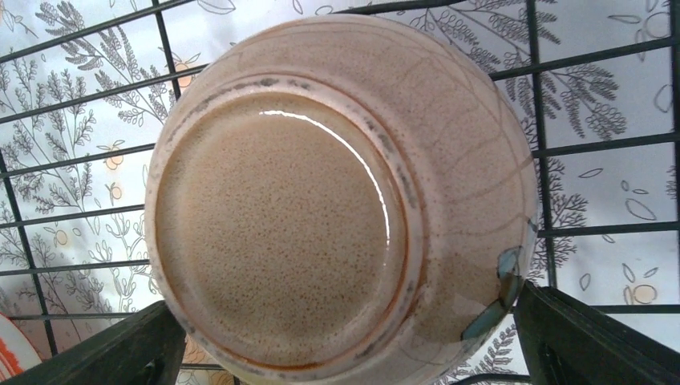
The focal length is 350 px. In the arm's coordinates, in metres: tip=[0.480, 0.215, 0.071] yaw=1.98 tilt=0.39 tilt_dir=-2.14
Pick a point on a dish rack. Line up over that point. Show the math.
Dish rack: at (641, 142)
Spot straight below the gripper: (348, 317)
Error right in the image ≈ 0.093 m
Error up in the image ≈ 0.048 m
Image right, in the arm's axes = (cos(yaw), sin(yaw)) = (cos(1.98), sin(1.98)) = (-0.398, 0.917)
Image up, in the arm's axes = (-sin(yaw), cos(yaw)) = (-0.917, -0.398)
Move = error right · image right + error up · image up = 0.093 · (-0.398, 0.917) + 0.048 · (-0.917, -0.398) = (-0.081, 0.066) m
New position = tip + move = (0.480, 0.215) + (-0.081, 0.066) = (0.399, 0.281) m
Length of the move = √((-0.081)² + 0.066²) = 0.104 m
Already lined up (within 0.02 m)? 0.104 ≥ 0.02, so no
